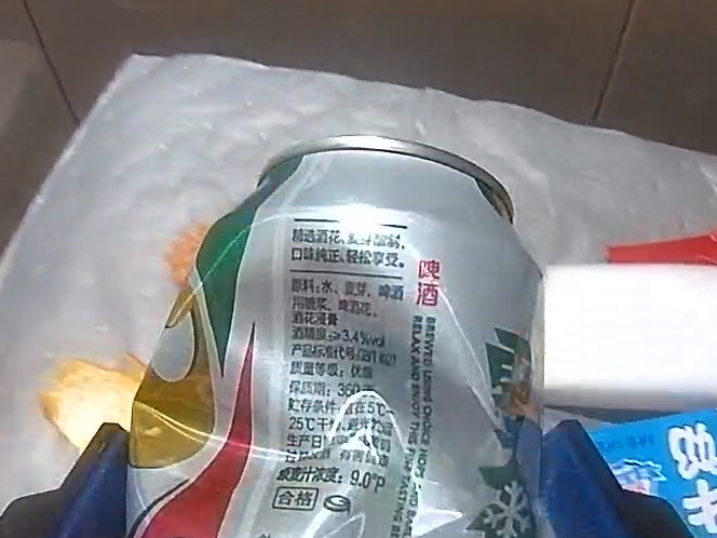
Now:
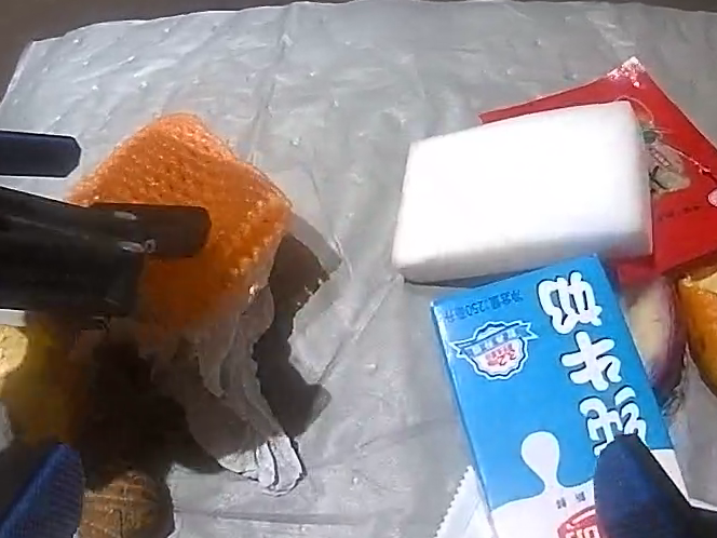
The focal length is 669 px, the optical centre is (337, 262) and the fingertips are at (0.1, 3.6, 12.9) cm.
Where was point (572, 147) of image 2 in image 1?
[710, 307]
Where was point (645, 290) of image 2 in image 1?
out of view
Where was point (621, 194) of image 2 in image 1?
out of view
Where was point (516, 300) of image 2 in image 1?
[650, 443]
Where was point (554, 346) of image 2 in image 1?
[678, 489]
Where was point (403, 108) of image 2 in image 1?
[534, 226]
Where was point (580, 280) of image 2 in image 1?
[704, 431]
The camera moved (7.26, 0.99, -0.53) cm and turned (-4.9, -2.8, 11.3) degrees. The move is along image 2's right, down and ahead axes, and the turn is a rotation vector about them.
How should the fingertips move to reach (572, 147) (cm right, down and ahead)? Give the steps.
In image 1: (710, 307)
Lens distortion: too large to triangulate
Depth ≈ 22.6 cm
Right of the camera ≈ 8.4 cm
Down from the camera ≈ -4.1 cm
From the fingertips = (right, down, depth) - fingertips = (8.4, -4.1, 22.6) - (0.1, 3.6, 12.9) = (8.3, -7.7, 9.7) cm
Would the fingertips close on that exact spot? no
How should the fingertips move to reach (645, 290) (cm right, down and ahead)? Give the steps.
In image 1: out of view, so can't triangulate
Depth ≈ 22.4 cm
Right of the camera ≈ 11.2 cm
Down from the camera ≈ 1.0 cm
From the fingertips = (right, down, depth) - fingertips = (11.2, 1.0, 22.4) - (0.1, 3.6, 12.9) = (11.1, -2.6, 9.5) cm
Would the fingertips close on that exact spot? no
